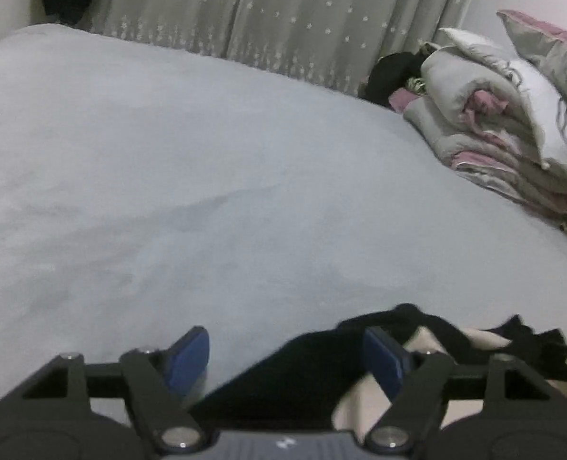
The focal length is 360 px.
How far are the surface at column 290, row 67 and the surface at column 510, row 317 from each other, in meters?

Looks like 1.97 meters.

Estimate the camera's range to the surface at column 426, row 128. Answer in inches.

It's 36 inches away.

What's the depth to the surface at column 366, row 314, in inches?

About 8 inches from the camera.

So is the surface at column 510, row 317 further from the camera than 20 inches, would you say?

no

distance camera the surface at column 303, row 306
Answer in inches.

Roughly 8 inches.

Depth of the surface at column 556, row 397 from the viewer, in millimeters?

Roughly 60 millimeters from the viewpoint.

